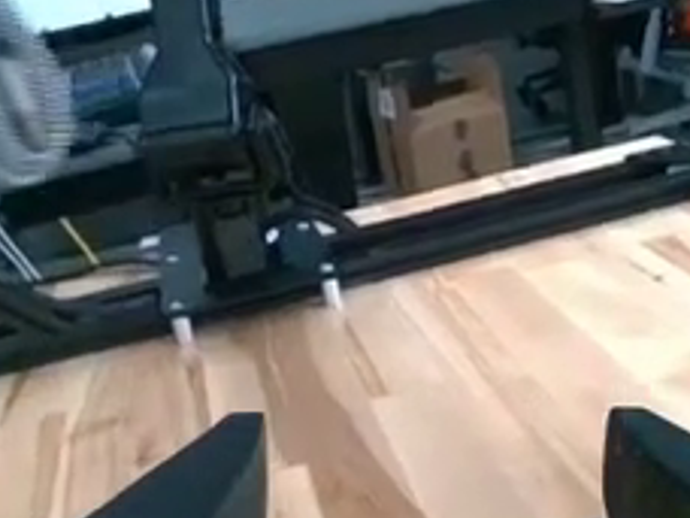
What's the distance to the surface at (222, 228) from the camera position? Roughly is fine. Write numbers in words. Seventy centimetres
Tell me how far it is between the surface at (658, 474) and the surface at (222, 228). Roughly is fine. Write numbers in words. Sixty-two centimetres
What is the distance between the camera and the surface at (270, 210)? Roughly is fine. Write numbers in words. Seventy-seven centimetres
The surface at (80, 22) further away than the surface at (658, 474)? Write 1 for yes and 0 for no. 1
